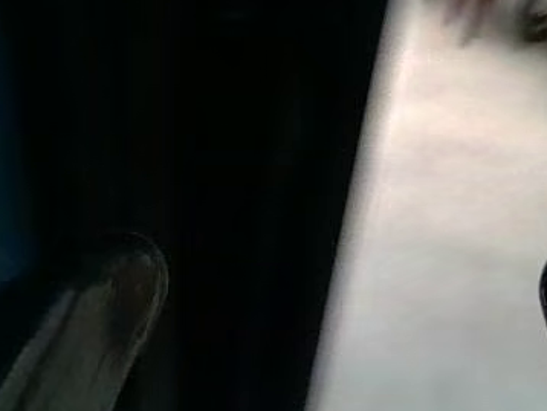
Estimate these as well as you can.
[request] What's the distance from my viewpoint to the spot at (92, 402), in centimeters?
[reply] about 7.9 centimeters
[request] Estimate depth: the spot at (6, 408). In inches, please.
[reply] about 2.3 inches
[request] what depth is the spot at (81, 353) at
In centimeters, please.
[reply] about 7.3 centimeters
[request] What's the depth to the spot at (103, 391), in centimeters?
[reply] about 8.3 centimeters
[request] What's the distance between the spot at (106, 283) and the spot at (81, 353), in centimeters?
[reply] about 1.0 centimeters
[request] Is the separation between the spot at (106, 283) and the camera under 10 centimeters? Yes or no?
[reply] yes
